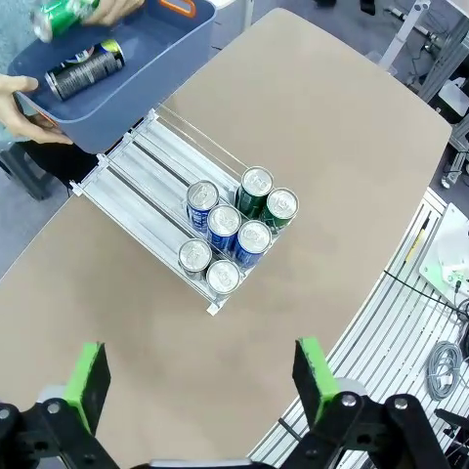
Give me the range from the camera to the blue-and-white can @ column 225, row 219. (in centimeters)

53.1

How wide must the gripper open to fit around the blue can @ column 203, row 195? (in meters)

0.040

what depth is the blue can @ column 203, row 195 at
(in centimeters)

54.3

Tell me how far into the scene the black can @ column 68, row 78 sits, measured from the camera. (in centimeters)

43.9

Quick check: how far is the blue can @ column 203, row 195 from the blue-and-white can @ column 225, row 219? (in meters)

0.051

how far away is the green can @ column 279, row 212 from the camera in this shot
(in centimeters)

53.4

